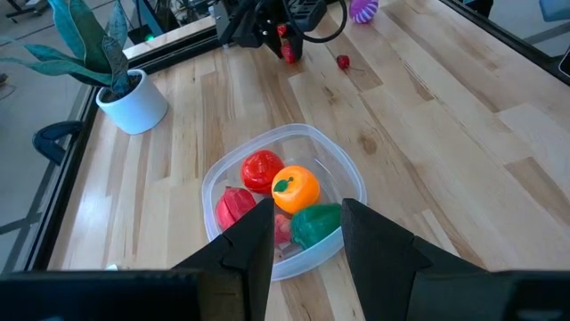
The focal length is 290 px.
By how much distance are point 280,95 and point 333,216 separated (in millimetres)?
275

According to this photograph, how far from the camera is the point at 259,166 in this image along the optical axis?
32.6cm

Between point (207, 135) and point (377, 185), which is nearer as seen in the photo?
point (377, 185)

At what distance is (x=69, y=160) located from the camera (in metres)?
0.515

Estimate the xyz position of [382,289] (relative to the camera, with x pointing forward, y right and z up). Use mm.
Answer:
(73, 24, -32)

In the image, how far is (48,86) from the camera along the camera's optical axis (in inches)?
122.93

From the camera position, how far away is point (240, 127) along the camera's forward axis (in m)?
0.465

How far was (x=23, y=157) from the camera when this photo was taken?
7.860 ft

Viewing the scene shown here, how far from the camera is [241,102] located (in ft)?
1.655

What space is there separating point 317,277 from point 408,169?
162mm

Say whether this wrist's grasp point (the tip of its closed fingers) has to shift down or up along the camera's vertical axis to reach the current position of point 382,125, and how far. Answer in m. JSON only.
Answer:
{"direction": "up", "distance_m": 0.071}

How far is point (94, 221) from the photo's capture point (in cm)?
42.4

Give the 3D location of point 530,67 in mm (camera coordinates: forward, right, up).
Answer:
(379, 323, 128)

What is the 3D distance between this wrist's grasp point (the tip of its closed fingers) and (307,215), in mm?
168

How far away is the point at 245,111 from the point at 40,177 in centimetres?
245.5

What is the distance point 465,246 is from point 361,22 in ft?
1.473

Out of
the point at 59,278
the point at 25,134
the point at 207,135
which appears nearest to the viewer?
the point at 59,278

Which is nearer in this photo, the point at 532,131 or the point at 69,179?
the point at 532,131

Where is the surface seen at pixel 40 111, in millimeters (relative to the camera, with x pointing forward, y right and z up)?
(2823, -2443, 511)

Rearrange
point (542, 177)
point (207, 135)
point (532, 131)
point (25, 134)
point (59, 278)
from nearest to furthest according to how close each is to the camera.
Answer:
point (59, 278) → point (542, 177) → point (532, 131) → point (207, 135) → point (25, 134)

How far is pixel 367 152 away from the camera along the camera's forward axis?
369 mm

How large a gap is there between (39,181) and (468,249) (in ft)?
8.981

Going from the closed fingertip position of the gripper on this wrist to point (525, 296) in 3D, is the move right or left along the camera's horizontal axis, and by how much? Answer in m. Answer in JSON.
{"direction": "right", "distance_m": 0.020}

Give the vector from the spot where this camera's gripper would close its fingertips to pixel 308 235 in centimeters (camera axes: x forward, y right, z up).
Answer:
(15.9, 1.0, -4.8)

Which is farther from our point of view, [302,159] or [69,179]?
[69,179]

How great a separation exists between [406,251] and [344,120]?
36.0cm

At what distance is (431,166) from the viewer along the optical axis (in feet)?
1.092
